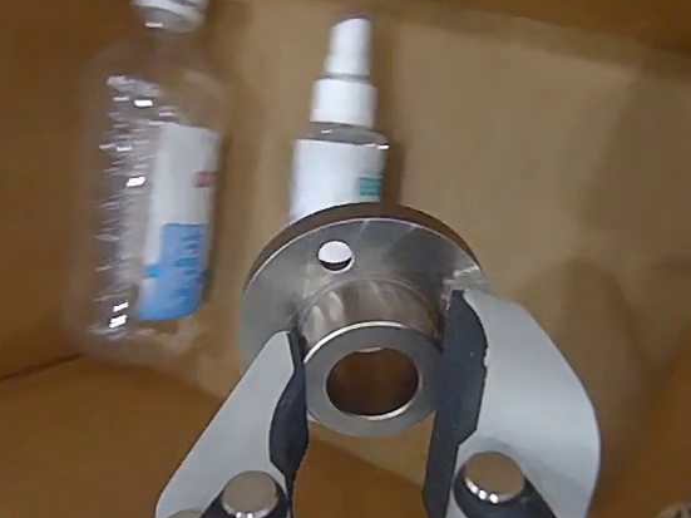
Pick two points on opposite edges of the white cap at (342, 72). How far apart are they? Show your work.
Physical size ≈ 4.3 cm
Endpoints: (342, 20), (342, 123)
Size in pixels = 123 − 20 = 103 px
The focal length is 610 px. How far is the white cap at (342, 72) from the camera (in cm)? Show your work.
Depth = focal length × physical size / size in pixels = 610 × 4.3 / 103 = 25.5 cm
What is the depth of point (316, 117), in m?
0.256
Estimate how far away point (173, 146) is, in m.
0.265
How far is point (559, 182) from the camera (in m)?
0.250
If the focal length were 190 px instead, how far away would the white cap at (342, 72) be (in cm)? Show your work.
Depth = focal length × physical size / size in pixels = 190 × 4.3 / 103 = 7.9 cm
